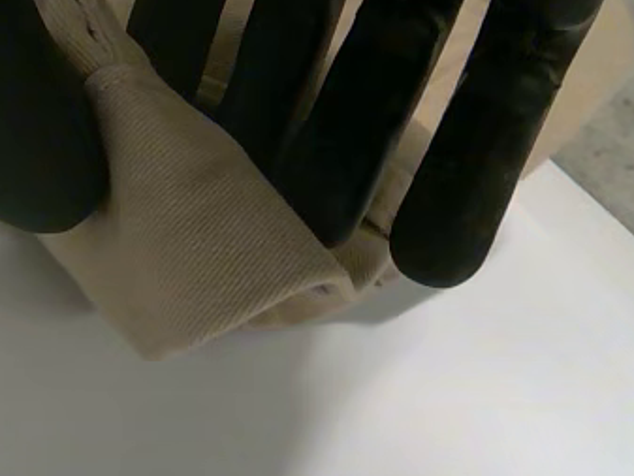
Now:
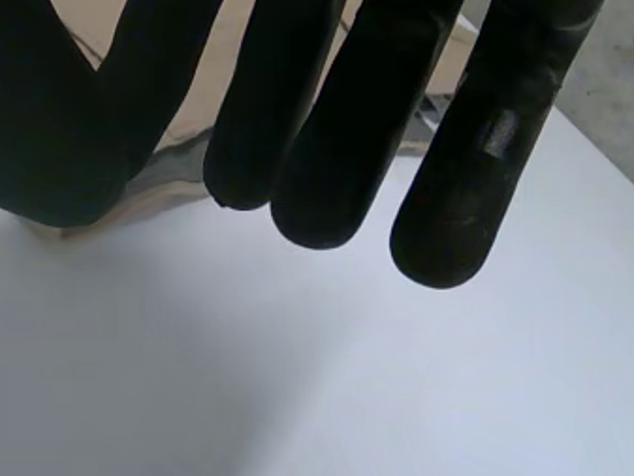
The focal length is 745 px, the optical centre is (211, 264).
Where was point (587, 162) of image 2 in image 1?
[601, 229]
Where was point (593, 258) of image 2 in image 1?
[616, 338]
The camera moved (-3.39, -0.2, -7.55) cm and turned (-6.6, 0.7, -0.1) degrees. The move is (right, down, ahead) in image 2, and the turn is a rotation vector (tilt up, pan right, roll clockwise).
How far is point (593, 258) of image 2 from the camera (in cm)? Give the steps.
In image 1: (616, 338)
Lens distortion: small
With the camera's turn undone = (616, 338) rotated by (6.6, -0.7, 0.1) degrees = (602, 252)
Parallax in x = 602 − 593 = 9 px, too small to triangulate
Depth ≈ 47.9 cm
